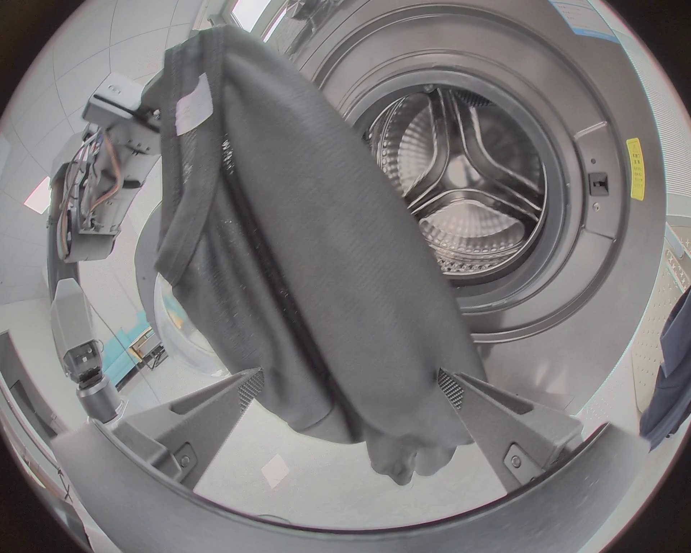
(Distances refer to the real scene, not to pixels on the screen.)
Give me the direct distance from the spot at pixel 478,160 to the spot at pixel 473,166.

About 19 millimeters.

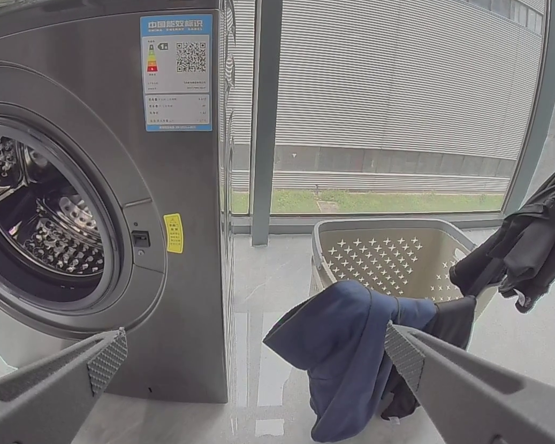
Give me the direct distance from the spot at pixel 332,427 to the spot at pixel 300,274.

About 580 millimeters.

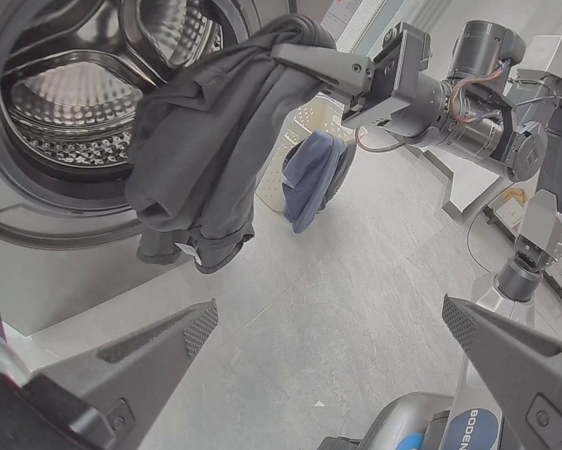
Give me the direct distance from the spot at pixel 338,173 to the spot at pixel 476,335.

About 810 millimeters.

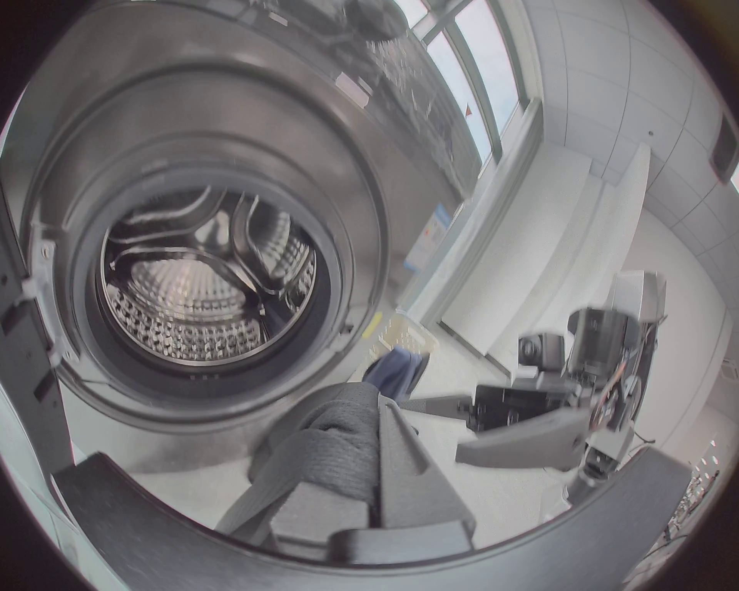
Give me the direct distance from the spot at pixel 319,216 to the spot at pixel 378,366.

About 464 millimeters.

